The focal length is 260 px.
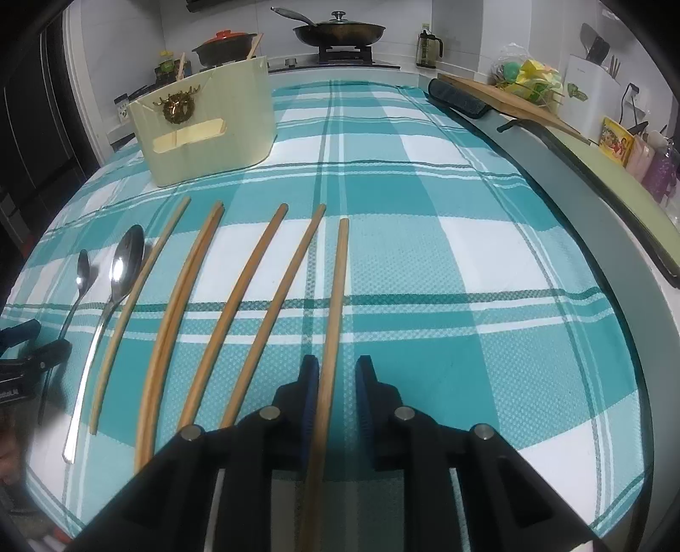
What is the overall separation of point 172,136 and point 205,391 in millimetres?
264

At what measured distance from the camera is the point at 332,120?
33.7 cm

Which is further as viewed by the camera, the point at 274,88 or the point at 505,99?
the point at 274,88

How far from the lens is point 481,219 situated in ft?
0.625

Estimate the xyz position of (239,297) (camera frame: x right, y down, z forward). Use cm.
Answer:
(-5.9, 0.2, 15.2)

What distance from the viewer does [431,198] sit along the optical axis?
0.679 ft

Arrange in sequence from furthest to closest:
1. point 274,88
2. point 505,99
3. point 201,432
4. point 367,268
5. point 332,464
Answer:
point 274,88
point 505,99
point 367,268
point 332,464
point 201,432

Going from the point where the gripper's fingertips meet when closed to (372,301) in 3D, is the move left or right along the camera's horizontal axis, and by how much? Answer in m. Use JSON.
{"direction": "right", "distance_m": 0.020}

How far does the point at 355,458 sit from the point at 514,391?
0.298ft

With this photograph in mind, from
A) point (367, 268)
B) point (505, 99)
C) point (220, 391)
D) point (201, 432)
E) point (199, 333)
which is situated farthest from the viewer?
point (505, 99)

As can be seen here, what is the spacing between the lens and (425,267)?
0.161 metres

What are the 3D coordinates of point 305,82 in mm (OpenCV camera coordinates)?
(-80, -561, 522)

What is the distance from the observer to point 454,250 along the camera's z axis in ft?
0.557

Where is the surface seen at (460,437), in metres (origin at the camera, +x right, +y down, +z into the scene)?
(0.040, 0.046, 0.068)

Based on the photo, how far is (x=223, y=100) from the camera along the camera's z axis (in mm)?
188

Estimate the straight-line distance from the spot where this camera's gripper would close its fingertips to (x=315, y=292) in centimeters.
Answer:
4.7

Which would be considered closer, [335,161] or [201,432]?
[201,432]

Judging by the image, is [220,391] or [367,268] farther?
[367,268]

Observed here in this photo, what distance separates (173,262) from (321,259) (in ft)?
0.391

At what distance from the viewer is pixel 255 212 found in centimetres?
20.3

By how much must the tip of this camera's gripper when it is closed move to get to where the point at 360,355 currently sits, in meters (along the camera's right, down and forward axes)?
(0.011, -0.005, 0.001)

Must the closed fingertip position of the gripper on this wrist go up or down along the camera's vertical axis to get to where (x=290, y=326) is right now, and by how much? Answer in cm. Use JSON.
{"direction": "up", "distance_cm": 1.8}

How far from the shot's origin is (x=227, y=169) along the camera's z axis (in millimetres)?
254

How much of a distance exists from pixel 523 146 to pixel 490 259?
0.204 metres

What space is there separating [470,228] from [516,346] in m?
0.102

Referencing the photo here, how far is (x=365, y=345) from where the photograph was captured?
133mm

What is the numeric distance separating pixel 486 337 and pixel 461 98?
0.440 metres
